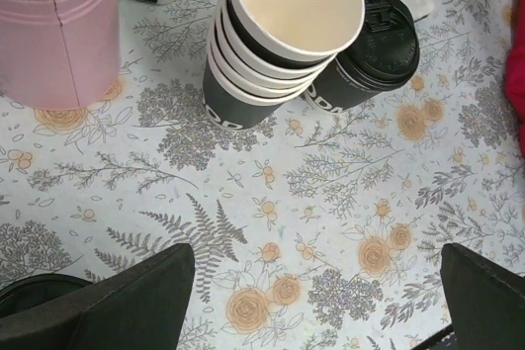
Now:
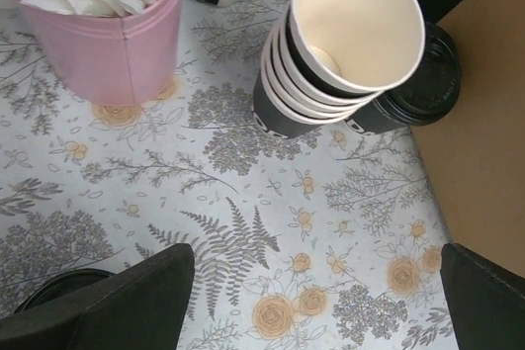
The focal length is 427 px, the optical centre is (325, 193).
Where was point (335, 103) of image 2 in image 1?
[290, 76]
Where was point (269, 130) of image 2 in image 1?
[223, 120]
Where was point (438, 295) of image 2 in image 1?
[410, 271]
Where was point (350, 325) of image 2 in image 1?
[327, 310]
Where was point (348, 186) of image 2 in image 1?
[309, 172]
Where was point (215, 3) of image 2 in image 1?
[154, 1]
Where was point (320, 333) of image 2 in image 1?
[298, 321]
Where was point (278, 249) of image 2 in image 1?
[245, 241]
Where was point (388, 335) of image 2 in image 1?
[366, 316]
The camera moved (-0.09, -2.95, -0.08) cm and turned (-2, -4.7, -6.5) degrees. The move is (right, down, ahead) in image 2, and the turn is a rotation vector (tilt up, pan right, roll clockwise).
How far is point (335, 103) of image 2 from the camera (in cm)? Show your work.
Match in image 1: (290, 76)
Lens distortion: small
Without the rotation = (290, 76) rotated by (2, 4.7, 6.5) degrees = (339, 59)
Shift in y = 59 - 103 = -44 px
Pixels from centre = 59 - 193 = -134 px
Depth = (focal length × move down - pixels from centre × move ahead) / shift = (427 × (-2.95) - (-134) × (-0.08)) / (-44) = (-1259.65 - 10.72) / (-44) = -1270.37 / (-44) = 28.9 cm
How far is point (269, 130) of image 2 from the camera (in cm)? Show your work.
Match in image 1: (223, 120)
Lens distortion: small
Without the rotation = (223, 120) rotated by (2, 4.7, 6.5) degrees = (268, 97)
Shift in y = 97 - 130 = -33 px
Pixels from centre = 97 - 193 = -96 px
Depth = (focal length × move down - pixels from centre × move ahead) / shift = (427 × (-2.95) - (-96) × (-0.08)) / (-33) = (-1259.65 - 7.68) / (-33) = -1267.33 / (-33) = 38.4 cm
